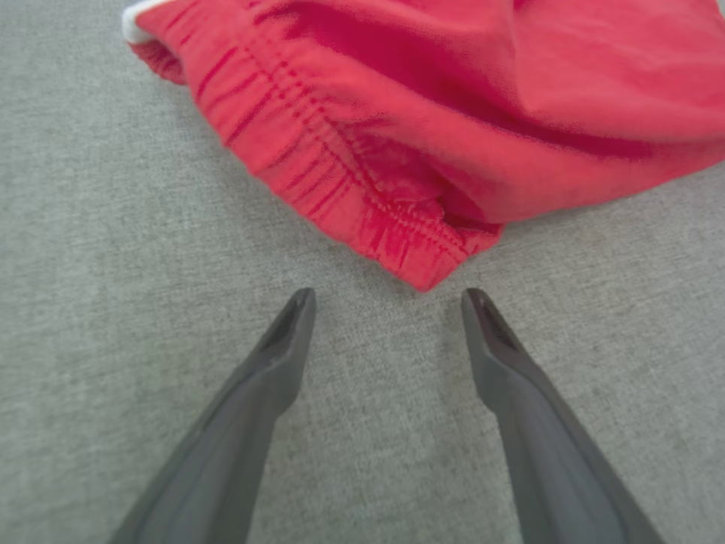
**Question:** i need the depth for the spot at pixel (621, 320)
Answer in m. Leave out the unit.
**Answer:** 0.108

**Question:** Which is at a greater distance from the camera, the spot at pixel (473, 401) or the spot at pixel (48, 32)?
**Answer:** spot at pixel (48, 32)

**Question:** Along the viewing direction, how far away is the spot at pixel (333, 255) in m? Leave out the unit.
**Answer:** 0.105

